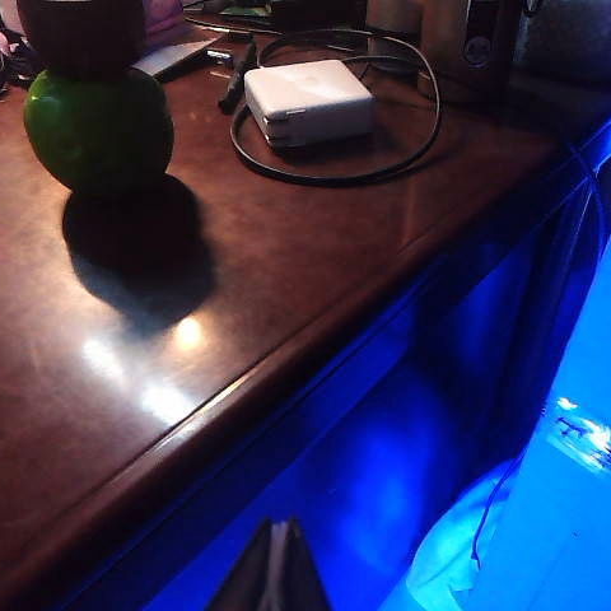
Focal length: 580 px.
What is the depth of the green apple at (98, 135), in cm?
31.6
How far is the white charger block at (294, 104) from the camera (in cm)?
41.7
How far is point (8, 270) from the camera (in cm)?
30.1
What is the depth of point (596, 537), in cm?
44.3
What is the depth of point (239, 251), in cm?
31.3
